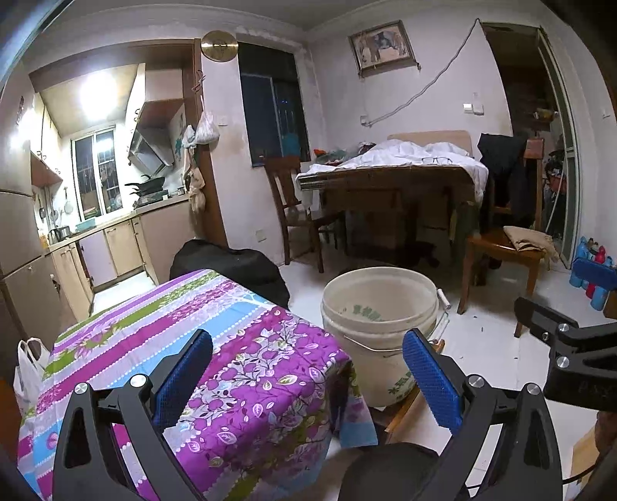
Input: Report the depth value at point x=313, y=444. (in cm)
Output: 27.0 centimeters.
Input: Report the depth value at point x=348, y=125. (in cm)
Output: 206.4 centimeters.
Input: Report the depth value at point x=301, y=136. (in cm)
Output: 224.6 centimeters.
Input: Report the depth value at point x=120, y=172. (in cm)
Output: 251.1 centimeters.
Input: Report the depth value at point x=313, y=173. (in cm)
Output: 115.6 centimeters.
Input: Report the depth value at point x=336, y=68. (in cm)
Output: 182.9 centimeters.
